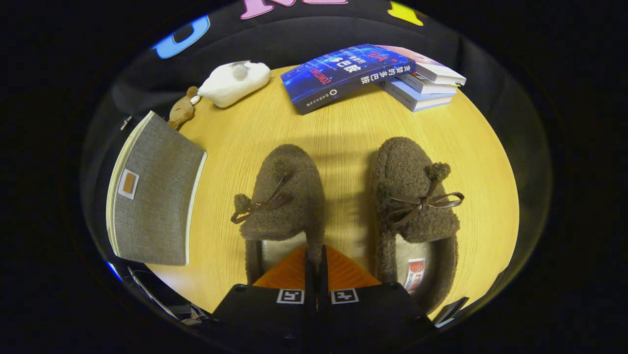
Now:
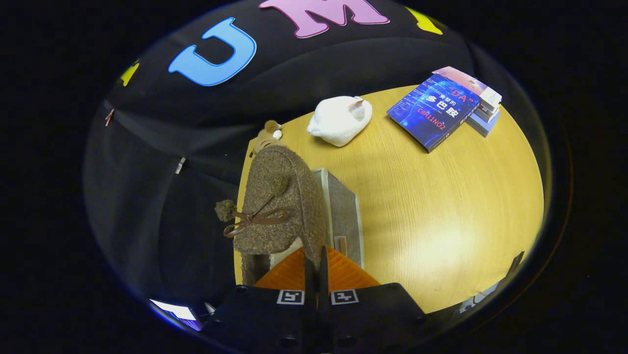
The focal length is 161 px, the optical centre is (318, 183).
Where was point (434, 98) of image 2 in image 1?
[340, 59]
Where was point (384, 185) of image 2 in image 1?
[235, 146]
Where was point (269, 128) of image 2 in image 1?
[190, 93]
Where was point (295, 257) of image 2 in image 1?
on the gripper
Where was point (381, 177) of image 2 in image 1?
[236, 138]
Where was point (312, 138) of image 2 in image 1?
[213, 102]
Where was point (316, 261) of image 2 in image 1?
on the gripper
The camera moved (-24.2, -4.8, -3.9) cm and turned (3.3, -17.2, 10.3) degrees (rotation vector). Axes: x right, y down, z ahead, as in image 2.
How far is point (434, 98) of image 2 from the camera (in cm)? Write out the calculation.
Same point in image 1: (340, 59)
Lens distortion: too large to triangulate
Depth by eye ≈ 28.3 cm
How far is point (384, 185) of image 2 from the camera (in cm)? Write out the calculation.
Same point in image 1: (235, 146)
Lens distortion: too large to triangulate
Depth by eye ≈ 36.2 cm
